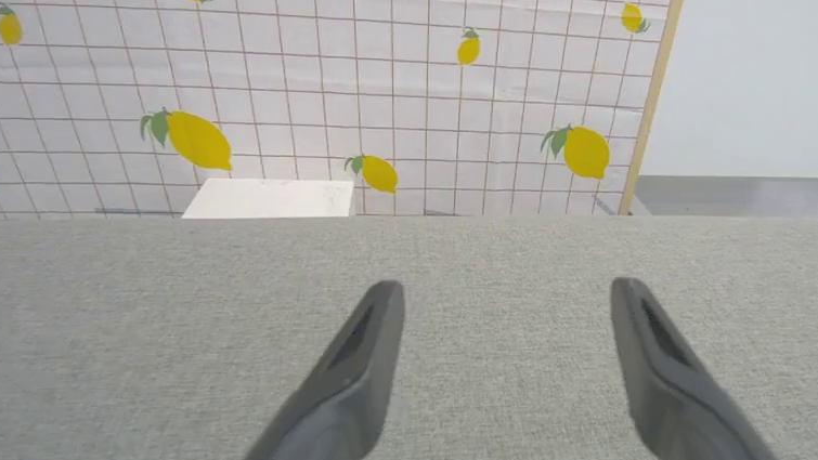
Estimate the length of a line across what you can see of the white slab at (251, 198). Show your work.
True size ≈ 22.4 cm
Edges: (194, 198), (351, 198)
Size in the image = 351 - 194 = 157 px
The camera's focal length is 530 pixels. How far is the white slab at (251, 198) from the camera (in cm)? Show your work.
Distance = focal length * true size / size in the image = 530 * 22.4 / 157 = 75.6 cm
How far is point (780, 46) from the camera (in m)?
0.996
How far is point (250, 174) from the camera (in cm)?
81.0
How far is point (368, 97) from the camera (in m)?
0.769
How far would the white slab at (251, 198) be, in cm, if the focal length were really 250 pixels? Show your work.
Distance = focal length * true size / size in the image = 250 * 22.4 / 157 = 35.7 cm
